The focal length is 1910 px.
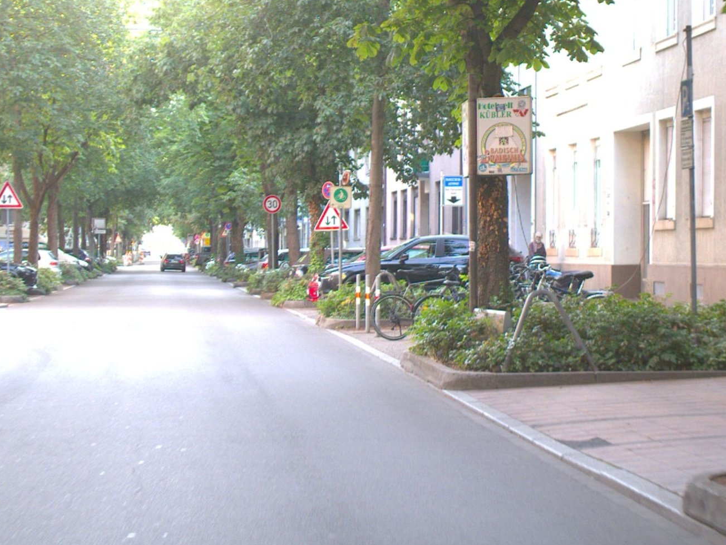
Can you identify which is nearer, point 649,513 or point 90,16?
point 649,513

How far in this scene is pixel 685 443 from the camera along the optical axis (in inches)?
571

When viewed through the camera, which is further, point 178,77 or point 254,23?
point 178,77

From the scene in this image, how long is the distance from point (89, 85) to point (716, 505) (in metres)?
40.5

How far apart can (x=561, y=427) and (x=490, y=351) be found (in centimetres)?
475

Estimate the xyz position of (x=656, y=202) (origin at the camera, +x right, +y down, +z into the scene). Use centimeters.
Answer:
(626, -149, 4082)

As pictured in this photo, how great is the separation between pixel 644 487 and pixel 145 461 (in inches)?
141

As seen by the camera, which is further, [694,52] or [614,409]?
[694,52]

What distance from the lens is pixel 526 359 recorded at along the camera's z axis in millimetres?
20066

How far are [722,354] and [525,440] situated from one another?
530 centimetres

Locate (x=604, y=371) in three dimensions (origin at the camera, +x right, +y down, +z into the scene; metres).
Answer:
(2.53, 1.03, 20.10)

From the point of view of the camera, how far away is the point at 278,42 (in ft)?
104

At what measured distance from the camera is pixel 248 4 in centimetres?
3399

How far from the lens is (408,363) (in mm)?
24878

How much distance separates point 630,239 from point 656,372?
69.6ft

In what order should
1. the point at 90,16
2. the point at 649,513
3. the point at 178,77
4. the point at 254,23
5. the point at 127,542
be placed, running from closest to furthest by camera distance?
1. the point at 127,542
2. the point at 649,513
3. the point at 254,23
4. the point at 178,77
5. the point at 90,16

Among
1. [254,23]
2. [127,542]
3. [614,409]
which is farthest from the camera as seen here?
[254,23]

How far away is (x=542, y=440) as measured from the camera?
50.7ft

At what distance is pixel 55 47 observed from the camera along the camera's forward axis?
1907 inches

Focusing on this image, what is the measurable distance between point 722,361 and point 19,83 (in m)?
31.1

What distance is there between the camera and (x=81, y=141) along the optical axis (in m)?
58.1

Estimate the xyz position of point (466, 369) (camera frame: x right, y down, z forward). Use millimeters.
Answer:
(1162, 1089, 21533)

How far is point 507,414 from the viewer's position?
17.5 m
